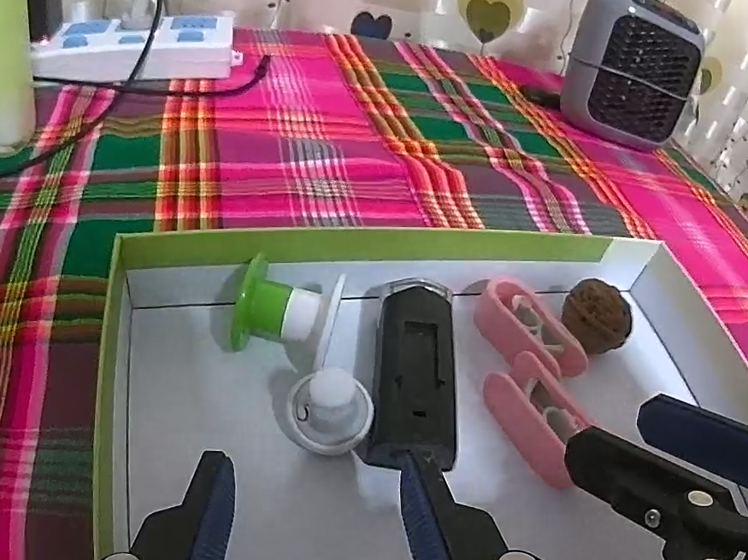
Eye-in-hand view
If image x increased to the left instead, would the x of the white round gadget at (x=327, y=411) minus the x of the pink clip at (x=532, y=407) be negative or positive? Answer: positive
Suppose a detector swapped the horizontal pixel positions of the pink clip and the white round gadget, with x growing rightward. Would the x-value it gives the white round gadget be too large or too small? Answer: too large
